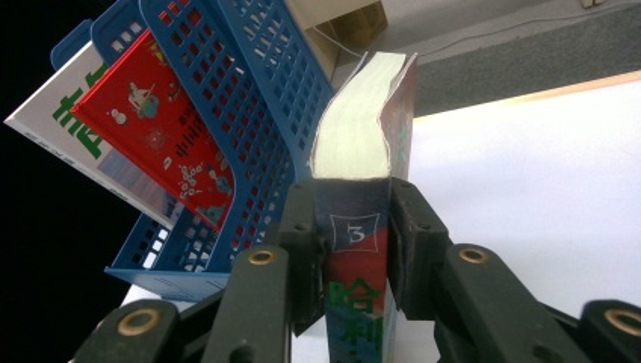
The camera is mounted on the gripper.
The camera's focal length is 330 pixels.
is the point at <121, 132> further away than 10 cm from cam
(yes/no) yes
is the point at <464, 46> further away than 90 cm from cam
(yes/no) yes
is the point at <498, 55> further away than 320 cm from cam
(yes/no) no
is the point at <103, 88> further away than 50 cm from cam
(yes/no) no
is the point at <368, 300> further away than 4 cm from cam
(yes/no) yes
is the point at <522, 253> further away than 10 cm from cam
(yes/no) yes
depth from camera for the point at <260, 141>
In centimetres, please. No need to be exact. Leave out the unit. 42
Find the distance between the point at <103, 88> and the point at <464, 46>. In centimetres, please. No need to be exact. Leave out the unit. 161
